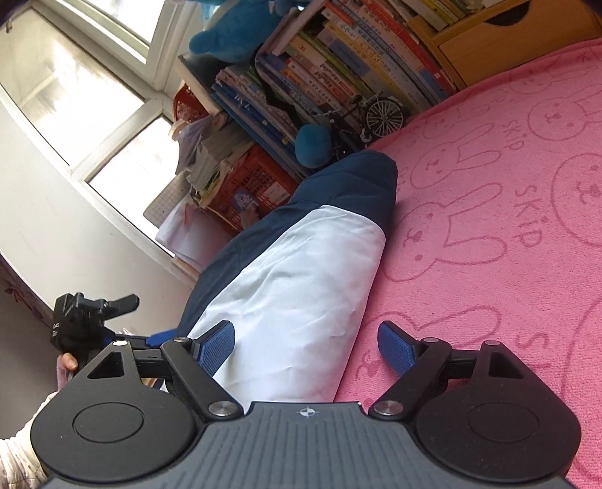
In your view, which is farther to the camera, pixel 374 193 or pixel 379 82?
pixel 379 82

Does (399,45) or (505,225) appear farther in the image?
(399,45)

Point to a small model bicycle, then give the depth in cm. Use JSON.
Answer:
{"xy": [376, 112], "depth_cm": 42.8}

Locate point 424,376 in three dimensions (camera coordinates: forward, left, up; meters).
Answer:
(0.069, -0.032, -0.033)

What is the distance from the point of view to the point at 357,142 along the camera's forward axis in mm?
478

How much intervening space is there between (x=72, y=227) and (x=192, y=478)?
2.649 feet

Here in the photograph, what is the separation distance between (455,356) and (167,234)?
2.677ft

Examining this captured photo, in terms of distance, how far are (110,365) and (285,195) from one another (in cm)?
58.7

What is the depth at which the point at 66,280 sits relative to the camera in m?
0.524

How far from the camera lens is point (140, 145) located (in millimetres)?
744

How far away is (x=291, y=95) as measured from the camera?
45.2cm

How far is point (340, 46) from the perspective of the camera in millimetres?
357

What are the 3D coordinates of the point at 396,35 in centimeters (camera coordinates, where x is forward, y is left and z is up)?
(29.3, -12.6, 31.9)

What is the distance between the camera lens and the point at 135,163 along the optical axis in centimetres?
73.1

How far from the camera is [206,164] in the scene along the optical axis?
590 mm

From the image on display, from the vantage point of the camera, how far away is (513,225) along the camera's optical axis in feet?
0.444

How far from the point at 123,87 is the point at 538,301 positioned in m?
1.151

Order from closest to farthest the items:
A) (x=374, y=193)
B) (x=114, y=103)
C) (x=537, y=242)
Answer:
(x=537, y=242), (x=374, y=193), (x=114, y=103)
